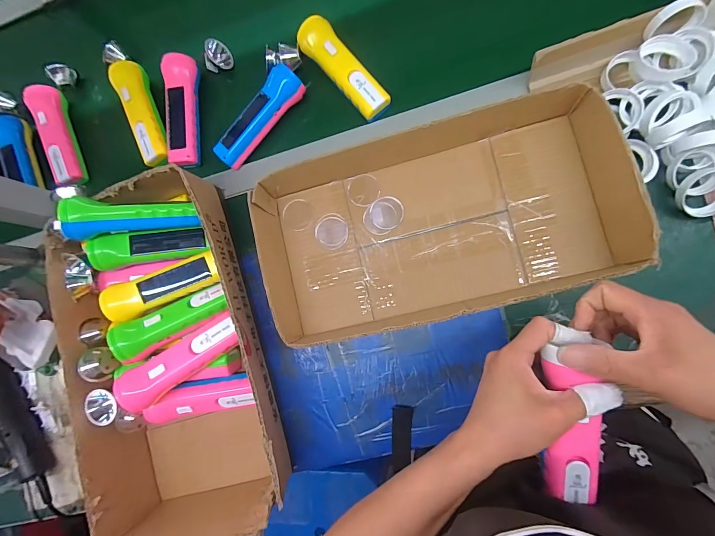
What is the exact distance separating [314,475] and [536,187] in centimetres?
71.2

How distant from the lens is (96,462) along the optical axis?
0.407 meters

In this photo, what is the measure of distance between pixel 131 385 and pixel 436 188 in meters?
0.445

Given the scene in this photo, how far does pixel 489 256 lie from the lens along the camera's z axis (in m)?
0.428

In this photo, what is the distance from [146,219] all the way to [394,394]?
384 mm

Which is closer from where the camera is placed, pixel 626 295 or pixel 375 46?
pixel 626 295

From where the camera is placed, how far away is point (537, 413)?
10.50 inches

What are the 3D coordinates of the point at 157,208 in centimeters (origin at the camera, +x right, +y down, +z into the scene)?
(-24.9, -7.4, 41.9)

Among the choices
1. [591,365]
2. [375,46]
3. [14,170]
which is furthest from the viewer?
[375,46]

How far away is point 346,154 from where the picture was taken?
0.437 m

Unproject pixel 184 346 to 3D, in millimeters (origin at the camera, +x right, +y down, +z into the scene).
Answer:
(-209, 95, 410)

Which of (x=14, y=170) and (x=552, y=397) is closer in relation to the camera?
(x=552, y=397)

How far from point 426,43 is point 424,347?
2.671ft

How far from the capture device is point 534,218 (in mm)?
420

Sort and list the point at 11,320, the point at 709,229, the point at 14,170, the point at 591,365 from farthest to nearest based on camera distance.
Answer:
the point at 14,170 → the point at 11,320 → the point at 709,229 → the point at 591,365

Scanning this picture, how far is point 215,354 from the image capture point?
16.53 inches

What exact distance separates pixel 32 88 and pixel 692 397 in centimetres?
87.8

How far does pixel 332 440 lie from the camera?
449 millimetres

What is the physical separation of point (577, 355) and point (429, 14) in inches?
34.82

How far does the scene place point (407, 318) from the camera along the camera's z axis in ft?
1.438

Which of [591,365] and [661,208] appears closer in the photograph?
[591,365]

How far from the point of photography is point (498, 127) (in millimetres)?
425

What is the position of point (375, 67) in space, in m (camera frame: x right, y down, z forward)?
(0.047, -0.540, 0.910)
